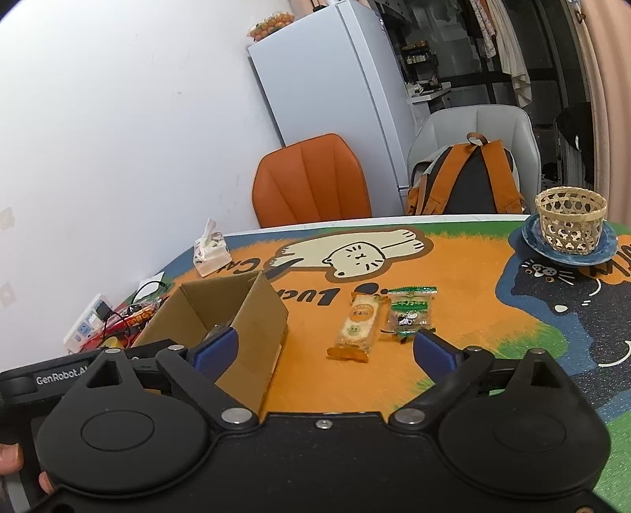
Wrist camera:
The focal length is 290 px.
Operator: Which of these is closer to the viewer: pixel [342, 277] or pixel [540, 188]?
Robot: pixel [342, 277]
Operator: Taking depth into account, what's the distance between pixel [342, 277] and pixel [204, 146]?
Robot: 85.5 cm
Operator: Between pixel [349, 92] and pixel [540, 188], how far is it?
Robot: 80.5 cm
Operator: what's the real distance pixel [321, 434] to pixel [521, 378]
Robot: 5.6 cm
